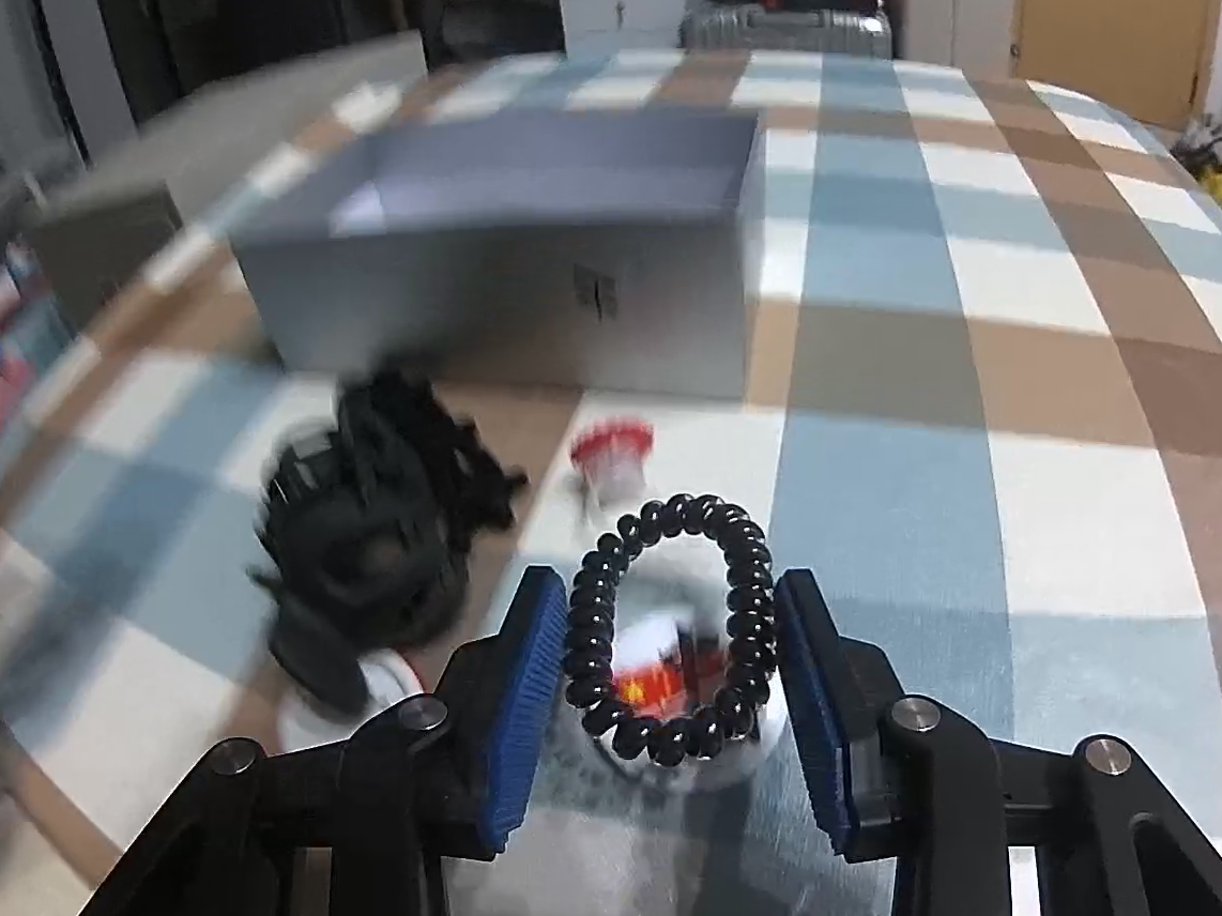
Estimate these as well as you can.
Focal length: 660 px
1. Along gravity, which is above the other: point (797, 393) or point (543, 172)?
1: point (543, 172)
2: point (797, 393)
1
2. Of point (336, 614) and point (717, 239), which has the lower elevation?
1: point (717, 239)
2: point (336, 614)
2
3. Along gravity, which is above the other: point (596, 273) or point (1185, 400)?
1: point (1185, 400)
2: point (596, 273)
2
